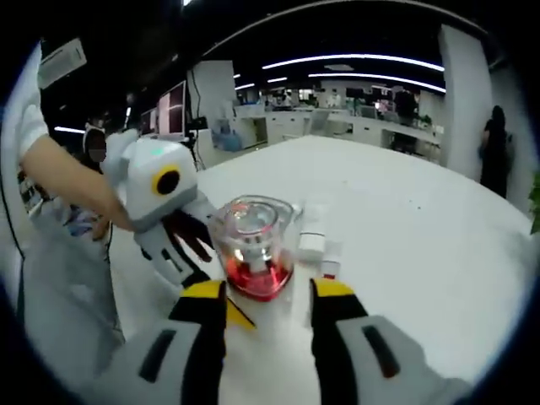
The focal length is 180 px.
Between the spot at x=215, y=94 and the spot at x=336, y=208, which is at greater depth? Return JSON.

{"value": "spot at x=215, y=94"}

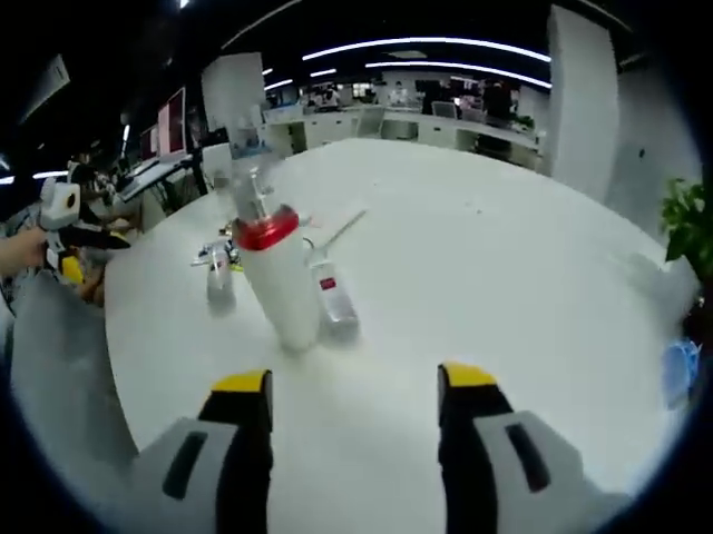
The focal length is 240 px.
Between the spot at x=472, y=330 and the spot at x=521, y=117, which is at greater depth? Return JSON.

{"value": "spot at x=521, y=117"}

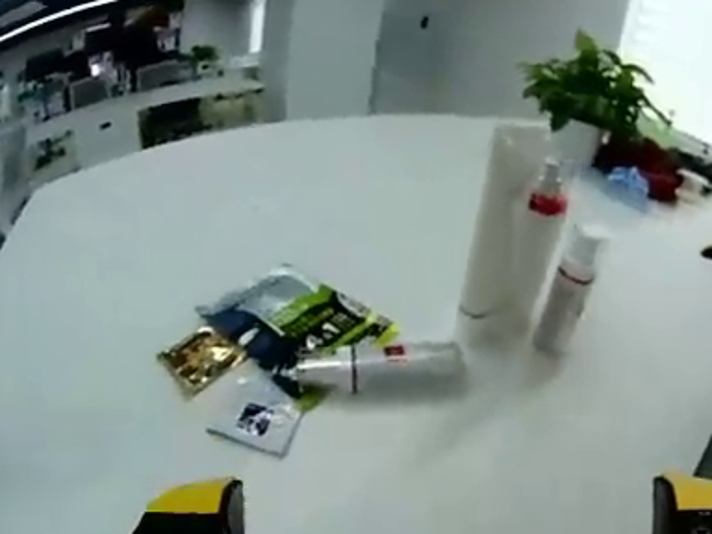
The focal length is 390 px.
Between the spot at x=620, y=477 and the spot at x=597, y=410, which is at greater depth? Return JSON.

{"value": "spot at x=597, y=410"}

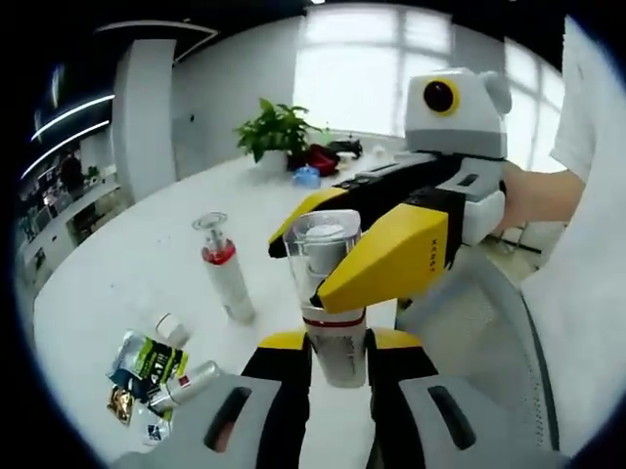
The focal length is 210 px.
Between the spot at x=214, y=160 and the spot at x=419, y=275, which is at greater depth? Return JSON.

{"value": "spot at x=214, y=160"}

